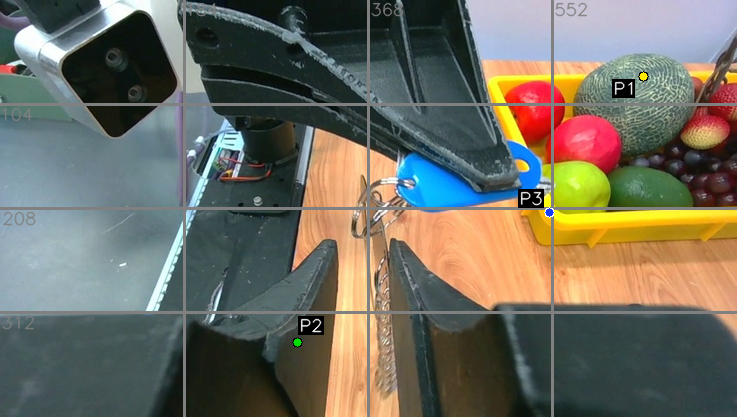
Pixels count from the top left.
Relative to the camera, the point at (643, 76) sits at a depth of 40.5 cm.
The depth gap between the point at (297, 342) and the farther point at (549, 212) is 28.6 cm.
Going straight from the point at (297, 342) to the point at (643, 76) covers 49.3 cm.
